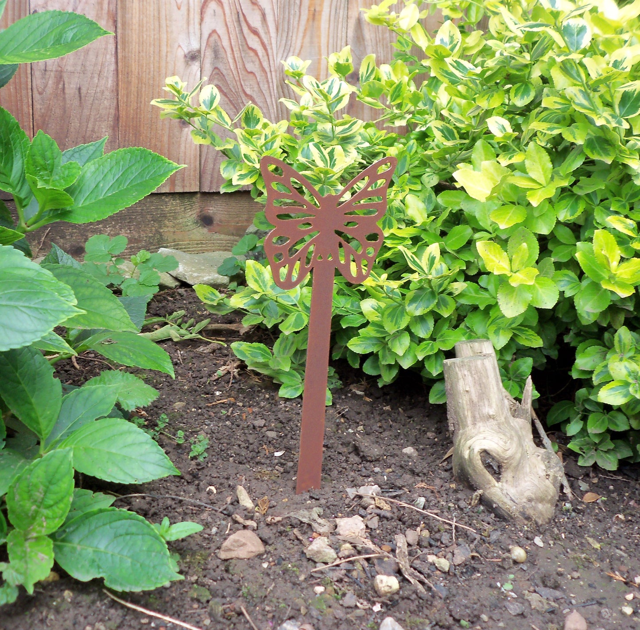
Which one is more distant from the lens: the grey stone at (199, 267) or the dry stick at (420, 510)?
a) the dry stick
b) the grey stone

b)

How long would a straight line from the dry stick at (420, 510) to the spot at pixel (114, 453) be?
a) 302.2 centimeters
b) 144.5 centimeters
c) 33.0 centimeters
d) 69.1 centimeters

c)

Range to the rusty metal butterfly garden stake?
a) 88.7 centimeters
b) 50.9 centimeters

a)

Where along the depth axis is the pebble at (241, 546), counting from the camera?
a) 85.0 centimeters
b) 177.2 centimeters

a)

How far into the scene is the spot at pixel (247, 37), counting from the camera?
a) 134.4 centimeters
b) 283.5 centimeters

a)

Checking: how far is the spot at pixel (587, 396) from my camera right now?
a) 104.1 centimeters
b) 171.4 centimeters

a)

